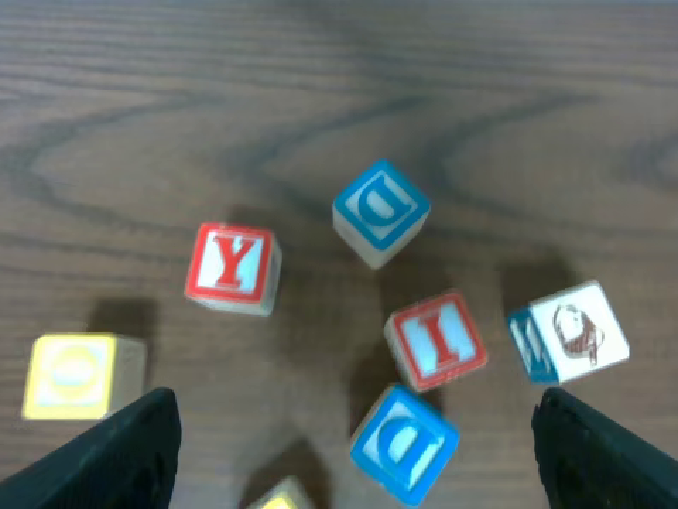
depth of the small cube at (571, 344)
=> 17.2 centimetres
Would the small cube at (571, 344) make it through a 6 centimetres-wide passage?
=> yes
